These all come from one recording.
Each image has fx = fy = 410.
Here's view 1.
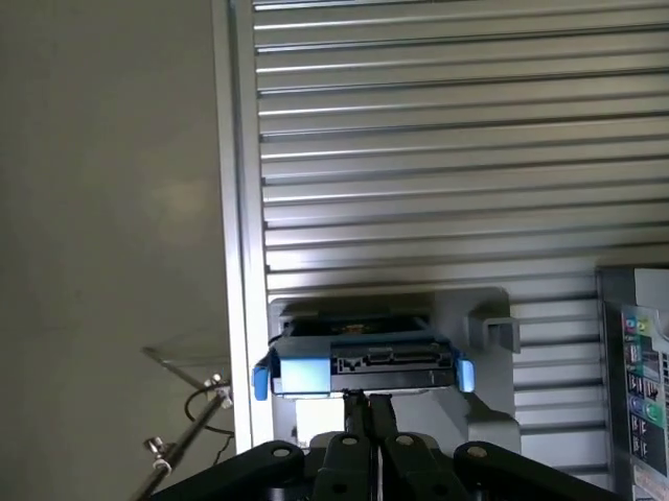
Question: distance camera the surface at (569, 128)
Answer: 14.6in.

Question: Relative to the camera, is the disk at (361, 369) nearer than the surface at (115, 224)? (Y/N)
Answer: Y.

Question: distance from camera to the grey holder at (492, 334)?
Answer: 14.1in.

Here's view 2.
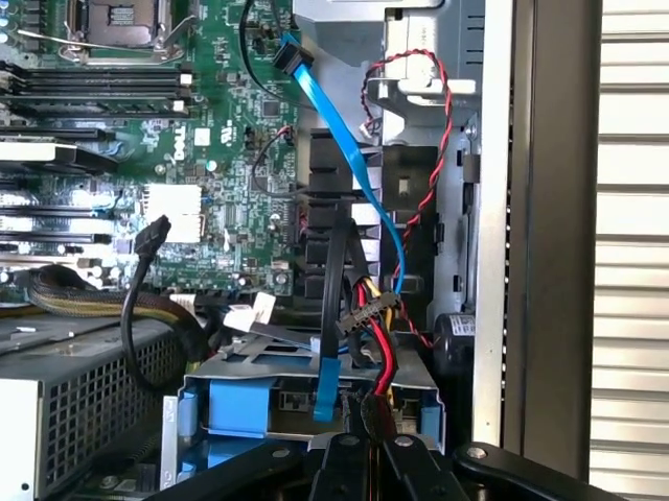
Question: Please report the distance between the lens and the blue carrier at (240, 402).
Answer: 7.0in.

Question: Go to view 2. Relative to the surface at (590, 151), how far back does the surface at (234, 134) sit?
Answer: 6.2in.

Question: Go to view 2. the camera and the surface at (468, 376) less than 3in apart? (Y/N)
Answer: N.

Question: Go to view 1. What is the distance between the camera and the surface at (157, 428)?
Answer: 48.4in.

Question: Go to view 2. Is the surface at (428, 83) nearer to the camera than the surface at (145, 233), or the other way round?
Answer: The surface at (428, 83).

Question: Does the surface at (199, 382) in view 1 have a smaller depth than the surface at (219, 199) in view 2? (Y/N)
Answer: N.

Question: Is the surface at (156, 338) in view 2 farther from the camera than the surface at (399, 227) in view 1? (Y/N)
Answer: N.

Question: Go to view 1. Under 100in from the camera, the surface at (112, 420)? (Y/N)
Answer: Y.

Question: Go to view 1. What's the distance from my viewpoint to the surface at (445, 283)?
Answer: 14.6in.

